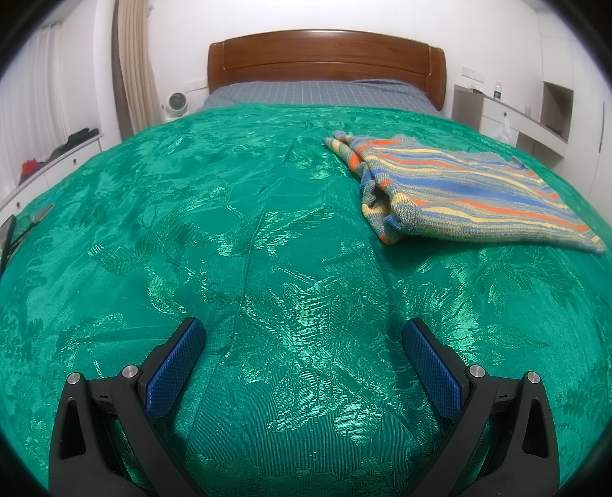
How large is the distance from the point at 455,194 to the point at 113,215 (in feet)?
0.930

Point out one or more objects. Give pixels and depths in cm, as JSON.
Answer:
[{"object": "grey checked sheet", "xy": [317, 93], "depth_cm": 110.7}, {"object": "green patterned bedspread", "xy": [229, 229], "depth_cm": 13.4}, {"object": "wooden headboard", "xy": [325, 57], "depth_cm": 123.9}, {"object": "small striped knit garment", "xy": [466, 190], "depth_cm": 15.4}]

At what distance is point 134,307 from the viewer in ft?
0.290

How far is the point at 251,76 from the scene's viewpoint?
4.422 ft

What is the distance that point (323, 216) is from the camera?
141mm

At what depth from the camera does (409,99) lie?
110.6cm

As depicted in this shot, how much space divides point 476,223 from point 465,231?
0.018m

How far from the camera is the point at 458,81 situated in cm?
125.5

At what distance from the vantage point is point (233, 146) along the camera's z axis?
281 millimetres

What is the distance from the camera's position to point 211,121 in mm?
536

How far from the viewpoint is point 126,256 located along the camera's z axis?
11.6 centimetres

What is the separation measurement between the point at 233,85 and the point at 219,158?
1.566 meters

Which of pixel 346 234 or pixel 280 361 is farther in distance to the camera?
pixel 346 234

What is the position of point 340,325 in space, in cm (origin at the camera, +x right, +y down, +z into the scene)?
(1.5, 2.9, 9.3)

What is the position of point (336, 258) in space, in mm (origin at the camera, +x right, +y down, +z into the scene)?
(16, 2, 115)

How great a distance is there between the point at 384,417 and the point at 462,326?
5.6cm

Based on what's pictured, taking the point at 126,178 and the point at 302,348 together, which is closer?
the point at 302,348
